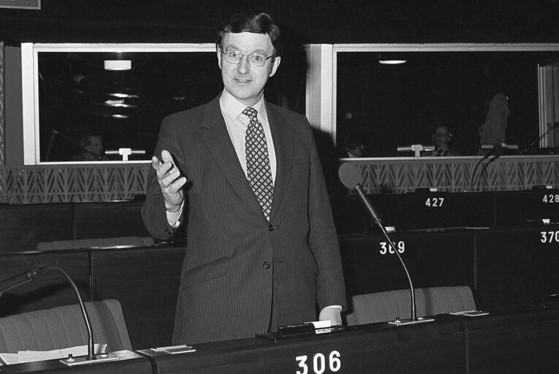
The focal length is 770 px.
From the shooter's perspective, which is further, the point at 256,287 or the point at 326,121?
the point at 326,121

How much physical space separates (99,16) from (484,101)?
5.12m

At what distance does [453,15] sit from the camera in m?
7.91

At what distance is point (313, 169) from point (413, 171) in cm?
578

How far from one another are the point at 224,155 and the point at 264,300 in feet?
1.40

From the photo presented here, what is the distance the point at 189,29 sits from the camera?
7.34 metres

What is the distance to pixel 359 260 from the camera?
3791 mm

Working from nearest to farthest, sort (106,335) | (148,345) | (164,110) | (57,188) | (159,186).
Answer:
(159,186) → (106,335) → (148,345) → (57,188) → (164,110)

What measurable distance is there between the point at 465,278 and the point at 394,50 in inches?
186

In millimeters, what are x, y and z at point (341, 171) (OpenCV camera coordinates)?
(177, -45, 2197)

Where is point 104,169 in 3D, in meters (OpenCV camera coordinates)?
(-1.67, -0.17, 7.33)

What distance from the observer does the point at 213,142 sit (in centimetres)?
219

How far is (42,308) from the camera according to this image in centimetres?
329

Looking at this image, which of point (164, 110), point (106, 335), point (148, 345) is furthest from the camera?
point (164, 110)

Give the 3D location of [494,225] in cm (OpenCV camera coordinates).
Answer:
(173, 31, 621)

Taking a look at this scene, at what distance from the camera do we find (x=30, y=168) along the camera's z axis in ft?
23.5

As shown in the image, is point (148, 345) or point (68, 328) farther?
point (148, 345)

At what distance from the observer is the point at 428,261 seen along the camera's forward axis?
3883mm

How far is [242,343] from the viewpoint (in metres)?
1.66

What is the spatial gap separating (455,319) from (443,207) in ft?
13.7

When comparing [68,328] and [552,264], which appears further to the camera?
[552,264]

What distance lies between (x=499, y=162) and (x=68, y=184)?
443cm

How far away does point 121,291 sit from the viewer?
342cm
